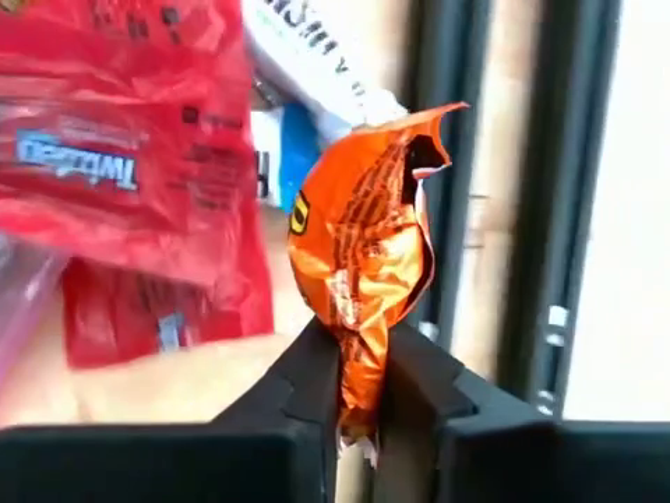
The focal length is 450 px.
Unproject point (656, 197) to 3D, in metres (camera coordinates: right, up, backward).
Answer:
(0.137, 0.023, -0.197)

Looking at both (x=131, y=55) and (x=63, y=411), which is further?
(x=63, y=411)

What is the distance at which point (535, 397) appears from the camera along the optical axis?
17.5cm

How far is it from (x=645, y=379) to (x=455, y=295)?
0.116m

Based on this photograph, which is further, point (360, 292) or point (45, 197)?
point (45, 197)

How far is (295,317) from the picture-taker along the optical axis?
158 millimetres

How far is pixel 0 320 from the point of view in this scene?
5.01 inches

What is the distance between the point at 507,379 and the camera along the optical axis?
182 millimetres

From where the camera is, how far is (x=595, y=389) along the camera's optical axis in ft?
0.635

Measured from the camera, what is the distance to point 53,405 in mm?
135

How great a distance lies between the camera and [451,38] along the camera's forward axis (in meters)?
0.150

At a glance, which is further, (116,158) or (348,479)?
(348,479)

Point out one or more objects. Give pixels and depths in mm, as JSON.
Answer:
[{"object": "red packets", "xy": [71, 127], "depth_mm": 113}, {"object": "orange candy packet", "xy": [366, 238], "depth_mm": 83}]

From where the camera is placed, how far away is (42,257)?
123 mm

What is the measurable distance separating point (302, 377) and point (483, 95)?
12.7 centimetres

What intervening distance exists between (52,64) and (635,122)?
0.676ft

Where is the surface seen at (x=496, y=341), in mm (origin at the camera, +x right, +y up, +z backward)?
(63, -35, -181)

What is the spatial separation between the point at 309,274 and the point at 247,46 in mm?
76
